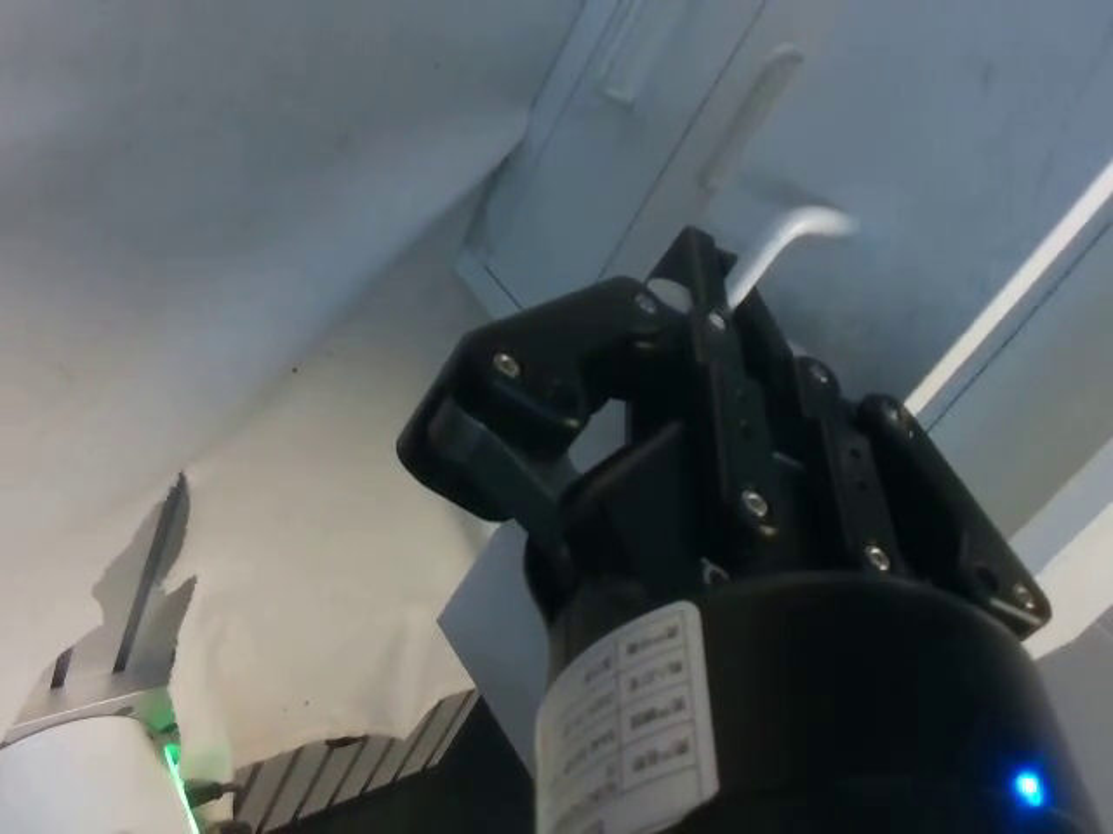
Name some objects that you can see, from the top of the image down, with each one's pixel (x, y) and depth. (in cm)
- gray metal cabinet: [632, 79]; 52.2 cm
- white cloth sheet: [193, 193]; 48.1 cm

